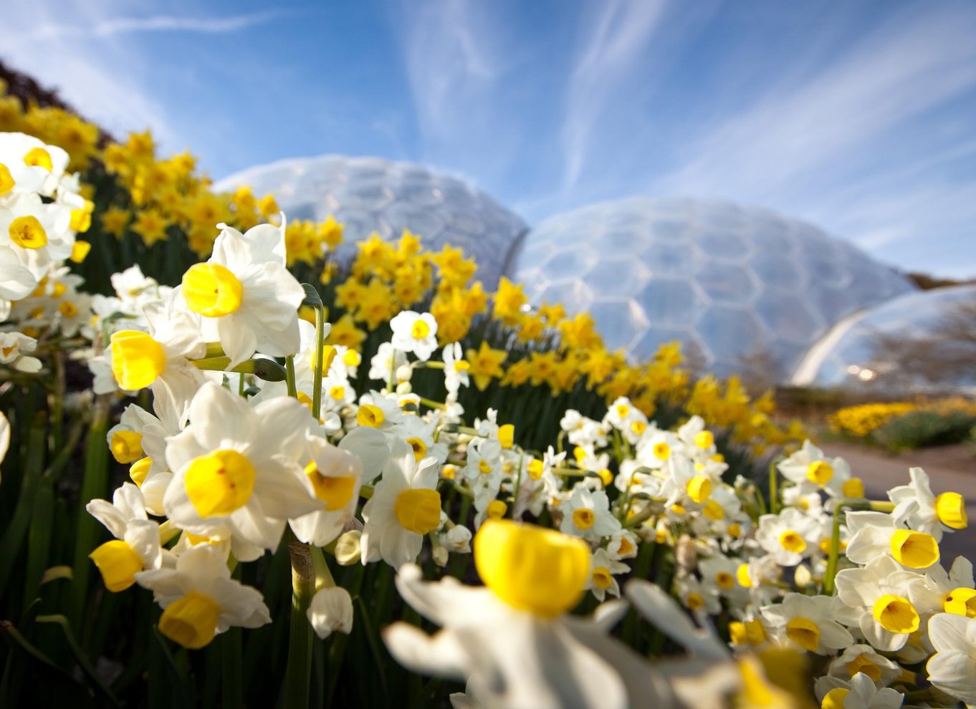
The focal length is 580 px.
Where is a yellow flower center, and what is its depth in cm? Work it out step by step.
Pixel: (532, 566)
Edge pixels: (474, 541), (582, 587)
Span in the image = √((582 - 474)² + (587 - 541)²) = 117 px
Actual span ≈ 1.9 cm
Depth = focal length × actual span / span in the image = 580 × 1.9 / 117 = 9.4 cm
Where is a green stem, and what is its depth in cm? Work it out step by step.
Pixel: (318, 360)
Edge pixels: (316, 420), (320, 301)
Span in the image = √((320 - 316)² + (420 - 301)²) = 119 px
Actual span ≈ 3.3 cm
Depth = focal length × actual span / span in the image = 580 × 3.3 / 119 = 16.1 cm
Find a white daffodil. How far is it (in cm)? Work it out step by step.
Pixel: (239, 470)
Edge pixels: (235, 556), (243, 400)
Span in the image = √((243 - 235)² + (556 - 400)²) = 156 px
Actual span ≈ 3.6 cm
Depth = focal length × actual span / span in the image = 580 × 3.6 / 156 = 13.4 cm
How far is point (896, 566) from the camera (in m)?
0.225
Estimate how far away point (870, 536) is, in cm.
23.4
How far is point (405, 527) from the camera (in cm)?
17.0
